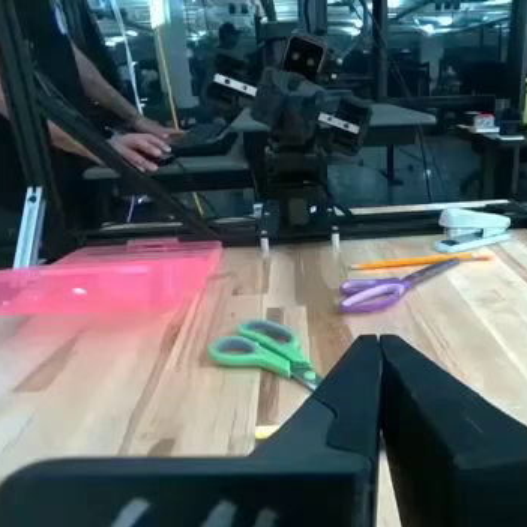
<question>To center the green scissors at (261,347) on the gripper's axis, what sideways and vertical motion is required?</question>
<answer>Left by 8.0 centimetres, down by 17.2 centimetres.</answer>
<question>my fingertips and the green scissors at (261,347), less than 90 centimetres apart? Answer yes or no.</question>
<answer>Yes.</answer>
